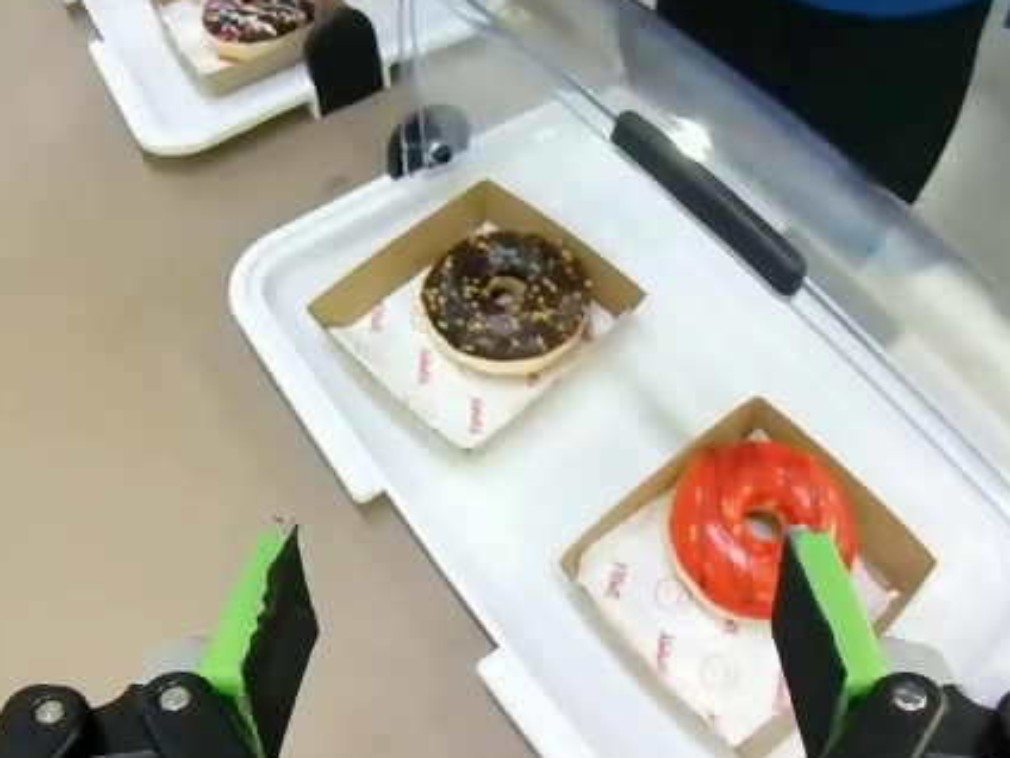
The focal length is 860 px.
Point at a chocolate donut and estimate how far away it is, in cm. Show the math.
Pixel: (506, 296)
Opposite edges: (422, 302), (589, 302)
Size in the image = 589 - 422 = 167 px
True size: about 9.2 cm
Distance from the camera = focal length * true size / size in the image = 860 * 9.2 / 167 = 47.4 cm
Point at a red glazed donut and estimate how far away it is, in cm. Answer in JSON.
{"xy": [780, 485], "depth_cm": 40.0}
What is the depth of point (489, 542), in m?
0.42
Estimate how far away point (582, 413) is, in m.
0.46
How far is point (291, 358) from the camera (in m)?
0.45
